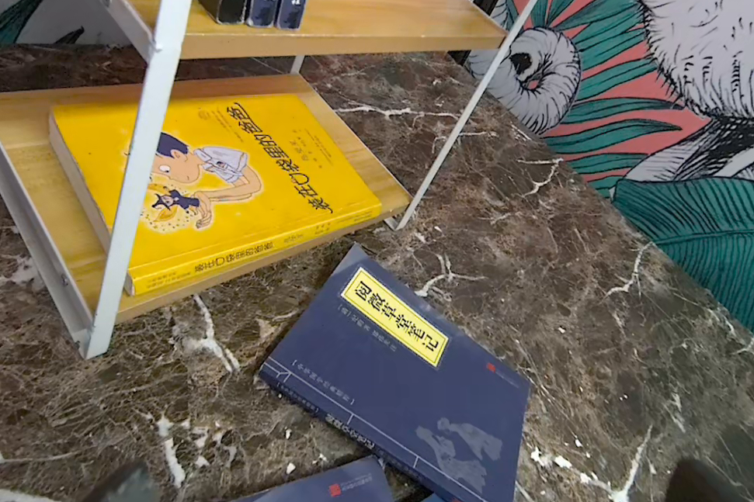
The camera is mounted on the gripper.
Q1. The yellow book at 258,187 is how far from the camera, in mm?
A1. Somewhere near 405 mm.

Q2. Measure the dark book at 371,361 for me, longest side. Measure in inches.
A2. Somewhere around 7.3 in.

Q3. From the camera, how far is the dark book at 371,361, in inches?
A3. Approximately 15.2 in.

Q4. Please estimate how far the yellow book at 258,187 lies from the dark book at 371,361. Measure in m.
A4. Just about 0.151 m.

